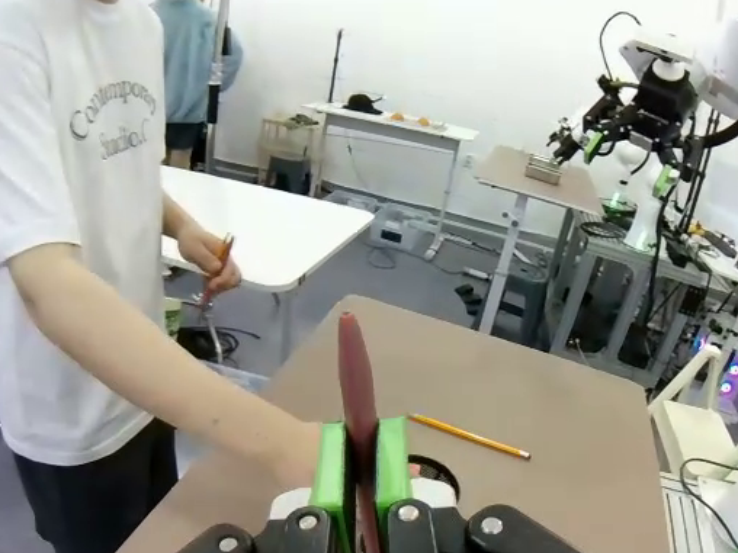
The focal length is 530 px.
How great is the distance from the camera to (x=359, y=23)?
3873mm

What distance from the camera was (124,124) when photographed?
542mm

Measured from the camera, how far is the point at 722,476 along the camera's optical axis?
90.3 cm

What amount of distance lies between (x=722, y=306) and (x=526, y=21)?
8.073 feet

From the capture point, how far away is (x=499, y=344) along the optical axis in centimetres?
94.9

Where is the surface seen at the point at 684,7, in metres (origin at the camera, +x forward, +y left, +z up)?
(3.109, -2.365, 2.061)

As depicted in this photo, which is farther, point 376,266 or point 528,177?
point 376,266

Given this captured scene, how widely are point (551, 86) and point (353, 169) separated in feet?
5.55

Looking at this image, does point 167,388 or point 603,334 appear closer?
point 167,388

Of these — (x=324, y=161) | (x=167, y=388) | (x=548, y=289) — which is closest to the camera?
(x=167, y=388)

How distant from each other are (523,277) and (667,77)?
2320 millimetres

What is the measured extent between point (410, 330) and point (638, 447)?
17.59 inches

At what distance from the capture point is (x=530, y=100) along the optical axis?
3738 millimetres

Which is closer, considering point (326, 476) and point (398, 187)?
point (326, 476)

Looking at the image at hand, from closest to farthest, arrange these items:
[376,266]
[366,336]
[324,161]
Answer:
1. [366,336]
2. [376,266]
3. [324,161]

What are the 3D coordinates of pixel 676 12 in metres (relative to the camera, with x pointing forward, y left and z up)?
(3.148, -2.297, 2.023)

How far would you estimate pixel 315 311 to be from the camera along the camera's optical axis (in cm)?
284.4

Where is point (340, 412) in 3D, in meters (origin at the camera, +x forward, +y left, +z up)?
(0.707, 0.039, -0.187)

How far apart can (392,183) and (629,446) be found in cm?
360.7

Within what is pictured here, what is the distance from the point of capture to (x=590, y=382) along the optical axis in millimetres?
877

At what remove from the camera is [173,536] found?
0.47m

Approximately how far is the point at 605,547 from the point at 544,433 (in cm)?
21.6

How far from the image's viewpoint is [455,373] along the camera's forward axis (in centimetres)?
84.2
